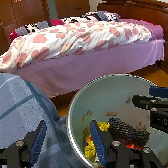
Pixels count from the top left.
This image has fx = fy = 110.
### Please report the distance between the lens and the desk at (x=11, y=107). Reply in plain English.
In camera coordinates, the desk at (x=11, y=107) has a depth of 16.3 centimeters.

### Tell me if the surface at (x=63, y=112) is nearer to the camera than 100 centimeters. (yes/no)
Yes.

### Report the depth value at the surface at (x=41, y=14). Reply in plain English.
The surface at (x=41, y=14) appears at a camera distance of 244.7 centimeters.

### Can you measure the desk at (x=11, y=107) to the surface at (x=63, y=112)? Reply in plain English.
The direct distance between the desk at (x=11, y=107) and the surface at (x=63, y=112) works out to 70.7 centimeters.

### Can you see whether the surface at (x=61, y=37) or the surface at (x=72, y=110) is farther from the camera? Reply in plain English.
Measured from the camera, the farther of the surface at (x=61, y=37) and the surface at (x=72, y=110) is the surface at (x=61, y=37).

